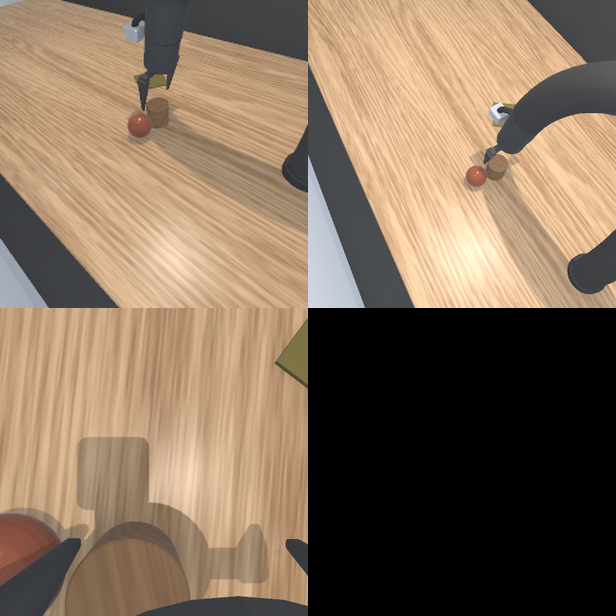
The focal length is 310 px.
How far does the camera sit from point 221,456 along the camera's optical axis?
0.19 metres

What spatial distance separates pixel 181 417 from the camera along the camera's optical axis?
0.621ft

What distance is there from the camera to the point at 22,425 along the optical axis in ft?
0.62

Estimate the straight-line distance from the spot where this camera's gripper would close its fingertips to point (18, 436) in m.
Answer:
0.12

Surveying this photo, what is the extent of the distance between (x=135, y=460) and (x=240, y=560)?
8.9cm

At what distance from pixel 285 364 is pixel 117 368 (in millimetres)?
105

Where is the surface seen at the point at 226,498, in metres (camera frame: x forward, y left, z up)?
(0.187, -0.045, -0.022)

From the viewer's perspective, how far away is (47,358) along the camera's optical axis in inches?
7.48

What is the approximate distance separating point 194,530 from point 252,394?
0.304ft

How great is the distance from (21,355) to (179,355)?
3.79 inches

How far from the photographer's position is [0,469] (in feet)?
0.61

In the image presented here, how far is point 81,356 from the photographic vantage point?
190mm

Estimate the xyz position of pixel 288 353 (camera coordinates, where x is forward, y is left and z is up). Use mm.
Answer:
(188, -85, 69)

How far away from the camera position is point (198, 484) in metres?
0.19

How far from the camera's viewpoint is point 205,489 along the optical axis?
18.7cm

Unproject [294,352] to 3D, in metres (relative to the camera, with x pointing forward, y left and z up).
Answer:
(0.189, -0.089, 0.069)

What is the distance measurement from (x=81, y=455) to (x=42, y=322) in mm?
85

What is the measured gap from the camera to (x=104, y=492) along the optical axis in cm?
18.6

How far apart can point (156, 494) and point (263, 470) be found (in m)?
0.07

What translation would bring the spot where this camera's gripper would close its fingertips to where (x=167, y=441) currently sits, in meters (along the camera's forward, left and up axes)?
(0.047, 0.006, 0.051)
